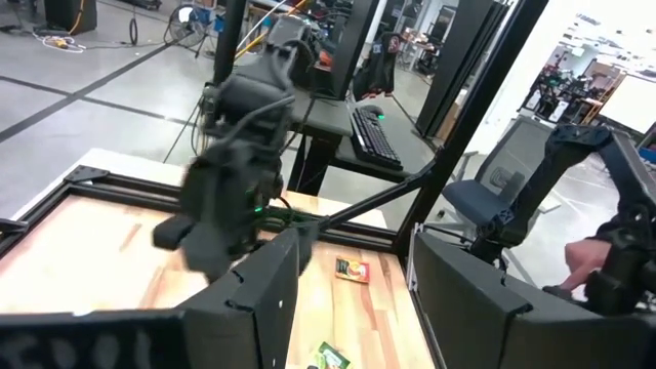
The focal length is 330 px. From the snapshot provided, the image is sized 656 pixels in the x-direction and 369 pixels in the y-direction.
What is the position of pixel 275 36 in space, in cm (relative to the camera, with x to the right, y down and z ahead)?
(-7.3, -19.8, 43.3)

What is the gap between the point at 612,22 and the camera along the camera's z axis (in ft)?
13.417

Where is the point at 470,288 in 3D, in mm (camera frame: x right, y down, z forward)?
(30, 22, 71)

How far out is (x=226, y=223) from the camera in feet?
1.021

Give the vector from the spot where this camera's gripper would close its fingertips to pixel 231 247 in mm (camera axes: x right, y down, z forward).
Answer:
(-110, 41, 222)

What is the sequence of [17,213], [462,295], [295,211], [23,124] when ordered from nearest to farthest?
[462,295], [17,213], [295,211], [23,124]

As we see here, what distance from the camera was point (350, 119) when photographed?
1.089 meters

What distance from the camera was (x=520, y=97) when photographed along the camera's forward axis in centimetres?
358.4

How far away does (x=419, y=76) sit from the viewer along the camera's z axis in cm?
524.9

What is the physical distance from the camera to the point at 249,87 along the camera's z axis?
0.339 meters

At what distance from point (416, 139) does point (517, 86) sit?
1.236 metres

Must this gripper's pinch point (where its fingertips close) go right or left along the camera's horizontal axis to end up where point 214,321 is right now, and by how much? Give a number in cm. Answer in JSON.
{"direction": "left", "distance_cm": 2.6}

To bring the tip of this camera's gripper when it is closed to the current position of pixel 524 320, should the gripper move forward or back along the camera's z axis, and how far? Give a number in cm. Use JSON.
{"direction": "back", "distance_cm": 5.3}

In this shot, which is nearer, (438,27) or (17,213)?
(17,213)

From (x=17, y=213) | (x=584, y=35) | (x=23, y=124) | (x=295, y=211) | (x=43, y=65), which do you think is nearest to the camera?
(x=17, y=213)

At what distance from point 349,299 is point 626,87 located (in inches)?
209.32

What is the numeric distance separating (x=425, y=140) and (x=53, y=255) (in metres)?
3.483

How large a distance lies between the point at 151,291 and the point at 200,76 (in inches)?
147.69

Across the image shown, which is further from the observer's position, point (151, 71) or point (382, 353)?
point (151, 71)

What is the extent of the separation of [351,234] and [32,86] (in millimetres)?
3069

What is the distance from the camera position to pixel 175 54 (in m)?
4.155

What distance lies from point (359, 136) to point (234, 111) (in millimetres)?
811

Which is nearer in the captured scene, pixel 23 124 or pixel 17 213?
pixel 17 213

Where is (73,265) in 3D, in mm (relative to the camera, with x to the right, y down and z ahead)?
(-417, 127, 532)

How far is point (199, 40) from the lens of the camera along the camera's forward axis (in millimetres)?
4724

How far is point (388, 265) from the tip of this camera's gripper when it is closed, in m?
0.694

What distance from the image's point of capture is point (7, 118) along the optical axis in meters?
2.151
